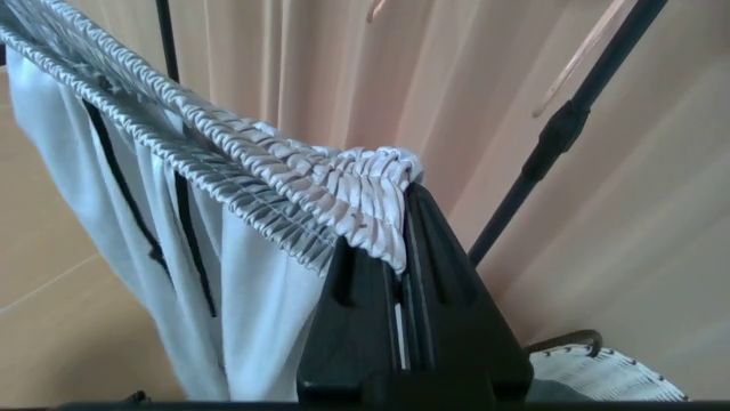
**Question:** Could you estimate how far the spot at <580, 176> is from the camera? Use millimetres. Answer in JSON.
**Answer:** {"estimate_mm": 628}

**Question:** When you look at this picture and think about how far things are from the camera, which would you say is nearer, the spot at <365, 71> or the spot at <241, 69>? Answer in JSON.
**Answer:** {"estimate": "spot at <365, 71>"}

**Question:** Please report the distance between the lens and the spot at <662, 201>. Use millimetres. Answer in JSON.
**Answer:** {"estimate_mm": 598}

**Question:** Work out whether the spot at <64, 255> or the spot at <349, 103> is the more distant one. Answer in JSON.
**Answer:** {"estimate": "spot at <64, 255>"}

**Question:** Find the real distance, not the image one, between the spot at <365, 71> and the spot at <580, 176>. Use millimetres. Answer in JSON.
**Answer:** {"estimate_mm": 415}

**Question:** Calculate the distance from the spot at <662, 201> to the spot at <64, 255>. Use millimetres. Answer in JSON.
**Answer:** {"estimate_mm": 1345}

